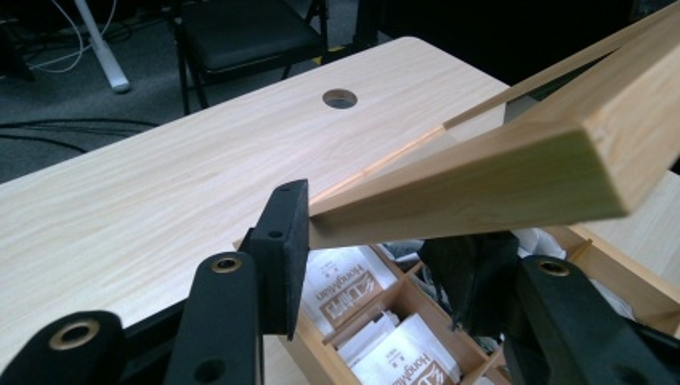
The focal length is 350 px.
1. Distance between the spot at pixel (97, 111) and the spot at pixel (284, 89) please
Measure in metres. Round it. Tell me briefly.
Best guess: 1.3m.
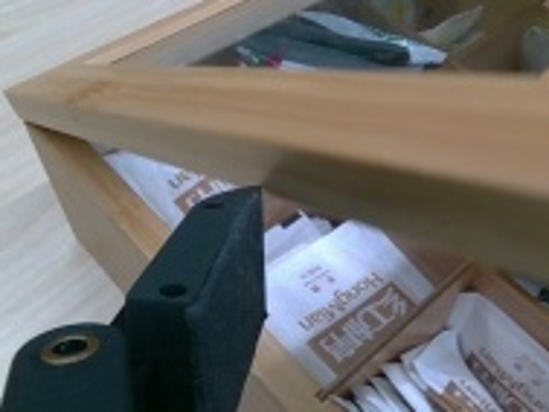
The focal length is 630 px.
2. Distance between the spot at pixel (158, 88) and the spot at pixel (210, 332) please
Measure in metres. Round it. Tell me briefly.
Best guess: 0.1m.
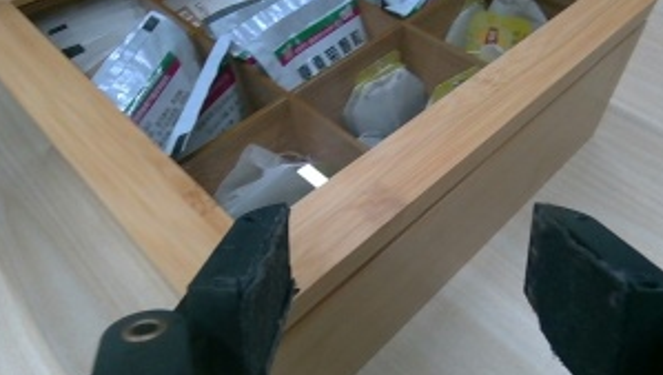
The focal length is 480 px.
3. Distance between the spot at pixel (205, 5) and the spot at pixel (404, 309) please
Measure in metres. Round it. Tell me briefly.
Best guess: 0.2m.
